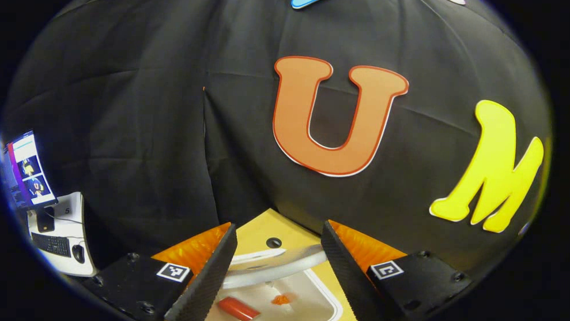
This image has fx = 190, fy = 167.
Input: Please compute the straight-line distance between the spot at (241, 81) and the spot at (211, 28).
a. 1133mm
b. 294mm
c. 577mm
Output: b
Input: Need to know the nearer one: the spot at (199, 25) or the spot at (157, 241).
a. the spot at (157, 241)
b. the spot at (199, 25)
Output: b
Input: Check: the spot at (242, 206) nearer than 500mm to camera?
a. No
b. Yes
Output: a
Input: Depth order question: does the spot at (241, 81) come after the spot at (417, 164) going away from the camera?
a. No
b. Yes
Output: b
